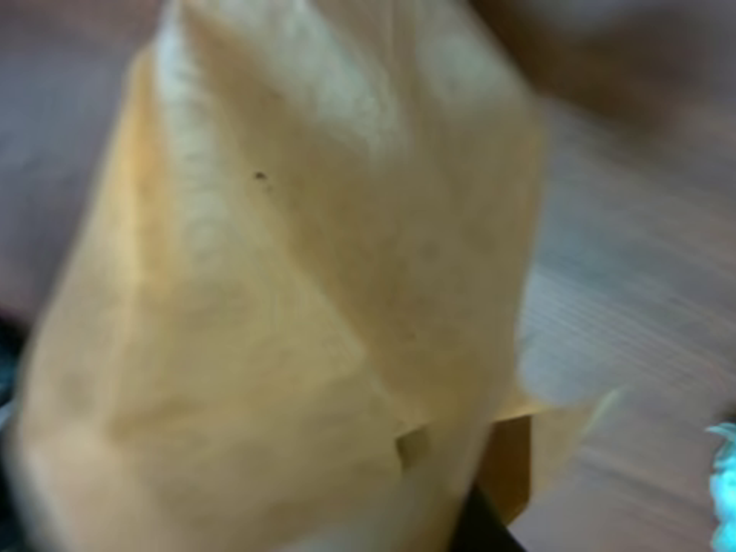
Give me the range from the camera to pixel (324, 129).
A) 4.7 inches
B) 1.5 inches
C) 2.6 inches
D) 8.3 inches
D)
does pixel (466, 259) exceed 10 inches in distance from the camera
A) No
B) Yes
A)
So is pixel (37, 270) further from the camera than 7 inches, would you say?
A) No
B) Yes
B)
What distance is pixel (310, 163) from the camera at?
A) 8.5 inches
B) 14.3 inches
A)
